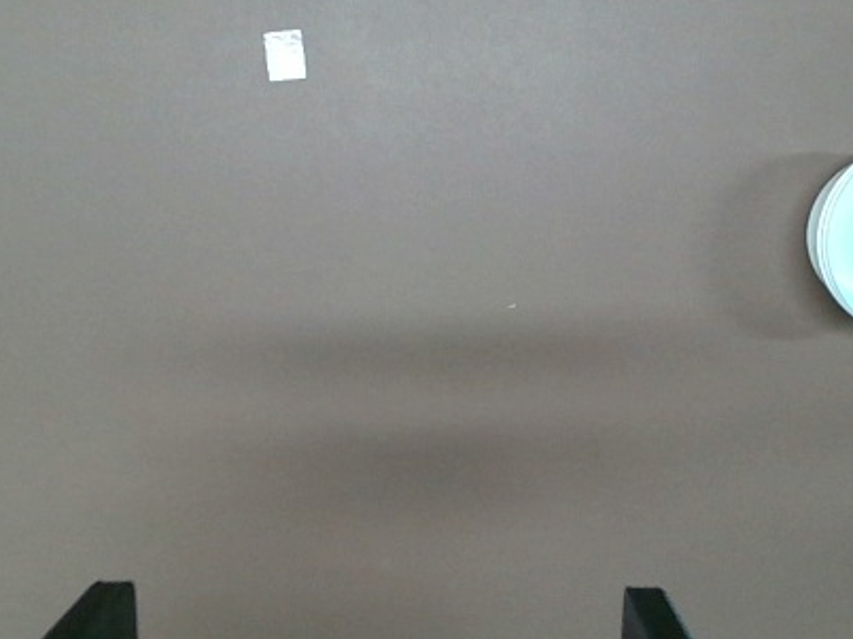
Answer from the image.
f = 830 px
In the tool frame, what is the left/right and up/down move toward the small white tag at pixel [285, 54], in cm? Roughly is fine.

It's 9 centimetres to the left and 18 centimetres up.

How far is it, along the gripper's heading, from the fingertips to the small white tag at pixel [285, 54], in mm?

About 378 millimetres, forward only.

